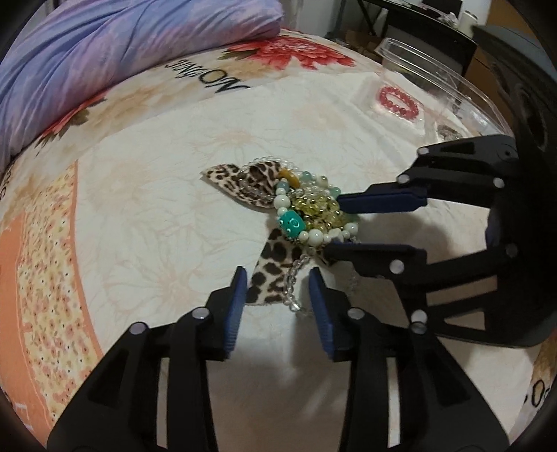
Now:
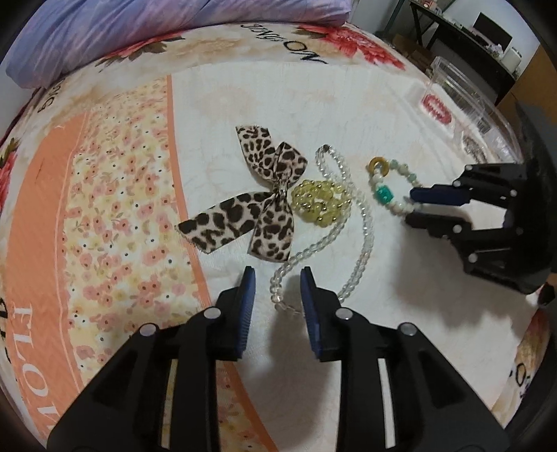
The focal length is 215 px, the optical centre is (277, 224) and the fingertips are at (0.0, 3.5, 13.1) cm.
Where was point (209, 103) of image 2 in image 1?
[103, 194]
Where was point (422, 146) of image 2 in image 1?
[383, 164]
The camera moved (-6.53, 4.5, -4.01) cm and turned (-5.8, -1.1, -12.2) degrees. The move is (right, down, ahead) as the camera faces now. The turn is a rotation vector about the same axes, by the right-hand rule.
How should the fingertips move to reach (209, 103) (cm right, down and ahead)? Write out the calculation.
Same point in image 1: (103, 194)
Lens distortion: too large to triangulate
Estimated depth: about 16.8 cm
Right of the camera: about -6.2 cm
Down from the camera: about -11.1 cm
Offset = (right, down, depth) - fingertips = (-6.2, -11.1, 16.8) - (0.0, 3.5, 13.1) = (-6.2, -14.6, 3.7) cm
Between the fingers? no
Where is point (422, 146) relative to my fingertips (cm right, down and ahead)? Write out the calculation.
Same point in image 1: (383, 164)
Lens distortion: too large to triangulate
Estimated depth: about 20.3 cm
Right of the camera: about 17.6 cm
Down from the camera: about -9.4 cm
Offset = (right, down, depth) - fingertips = (17.6, -9.4, 20.3) - (0.0, 3.5, 13.1) = (17.6, -12.9, 7.2) cm
Between the fingers? no
